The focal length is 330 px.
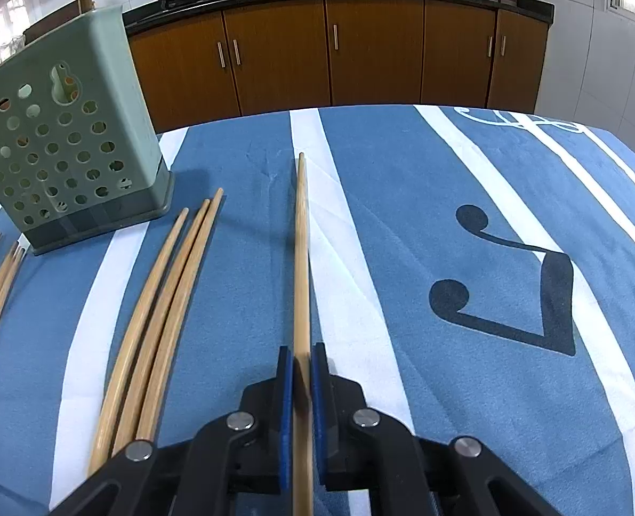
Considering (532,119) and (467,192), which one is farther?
(532,119)

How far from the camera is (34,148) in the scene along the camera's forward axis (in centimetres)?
13.6

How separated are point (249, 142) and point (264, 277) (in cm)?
15.4

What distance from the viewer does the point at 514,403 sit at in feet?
0.35

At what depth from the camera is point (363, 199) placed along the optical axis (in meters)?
0.20

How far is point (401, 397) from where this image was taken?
0.12 m

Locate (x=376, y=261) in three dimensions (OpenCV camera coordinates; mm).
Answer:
(30, 2, 165)

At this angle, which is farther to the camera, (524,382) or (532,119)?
(532,119)

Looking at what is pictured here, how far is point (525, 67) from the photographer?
1201mm

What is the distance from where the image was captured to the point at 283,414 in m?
0.08

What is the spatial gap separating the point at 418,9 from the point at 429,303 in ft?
4.55

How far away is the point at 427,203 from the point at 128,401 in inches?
7.70

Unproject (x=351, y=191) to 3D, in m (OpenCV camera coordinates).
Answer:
(0.022, -0.043, 0.207)

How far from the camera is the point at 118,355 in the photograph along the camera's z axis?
126 mm

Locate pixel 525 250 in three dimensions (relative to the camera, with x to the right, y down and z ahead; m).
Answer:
(0.124, -0.006, 0.167)

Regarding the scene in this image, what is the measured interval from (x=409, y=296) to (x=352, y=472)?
0.326 ft

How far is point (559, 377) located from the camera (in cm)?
11.2

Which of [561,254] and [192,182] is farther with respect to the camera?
[192,182]

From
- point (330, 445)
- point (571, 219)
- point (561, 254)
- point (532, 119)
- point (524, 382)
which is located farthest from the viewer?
point (532, 119)

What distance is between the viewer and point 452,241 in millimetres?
174

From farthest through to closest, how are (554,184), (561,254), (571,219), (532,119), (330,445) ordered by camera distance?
1. (532,119)
2. (554,184)
3. (571,219)
4. (561,254)
5. (330,445)

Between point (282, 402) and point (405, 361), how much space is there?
0.212ft
